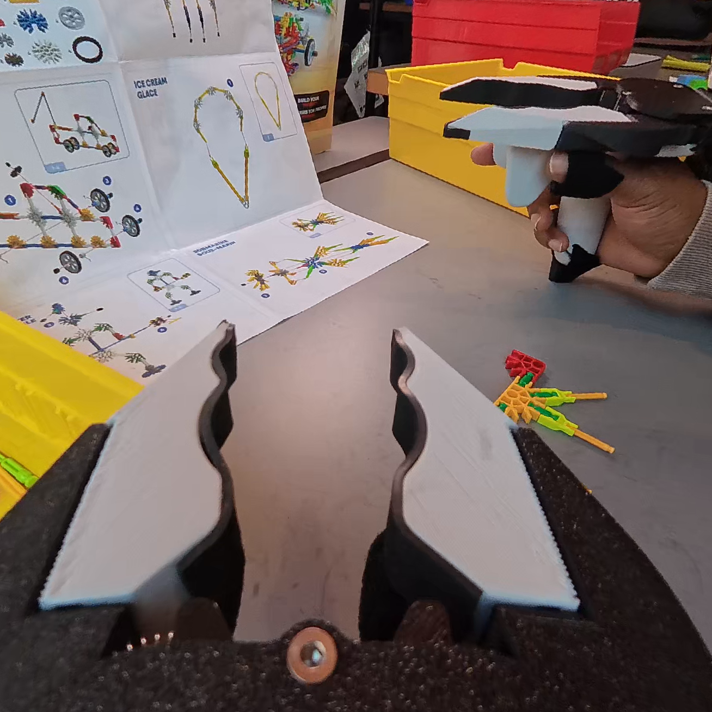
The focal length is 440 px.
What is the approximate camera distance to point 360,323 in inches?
13.08

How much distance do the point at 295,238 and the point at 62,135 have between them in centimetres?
20.2

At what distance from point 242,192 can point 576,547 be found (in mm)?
435

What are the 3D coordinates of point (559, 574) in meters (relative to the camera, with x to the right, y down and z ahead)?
(0.030, 0.033, 0.067)

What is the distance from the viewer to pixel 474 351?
31.4cm

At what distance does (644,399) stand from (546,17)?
59.9cm

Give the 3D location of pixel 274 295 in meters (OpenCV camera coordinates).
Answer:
(-0.069, -0.049, 0.352)

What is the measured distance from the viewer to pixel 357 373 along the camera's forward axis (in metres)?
0.287

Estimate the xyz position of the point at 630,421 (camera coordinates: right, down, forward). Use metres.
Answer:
(0.159, 0.039, 0.272)

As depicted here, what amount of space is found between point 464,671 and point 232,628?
0.148 meters

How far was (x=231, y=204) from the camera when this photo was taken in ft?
1.397

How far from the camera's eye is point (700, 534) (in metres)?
0.217

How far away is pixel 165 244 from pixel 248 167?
0.375ft

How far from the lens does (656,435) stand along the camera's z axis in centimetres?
26.4

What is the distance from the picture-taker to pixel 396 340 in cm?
13.1

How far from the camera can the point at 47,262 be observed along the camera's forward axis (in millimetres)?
323

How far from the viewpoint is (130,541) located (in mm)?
65
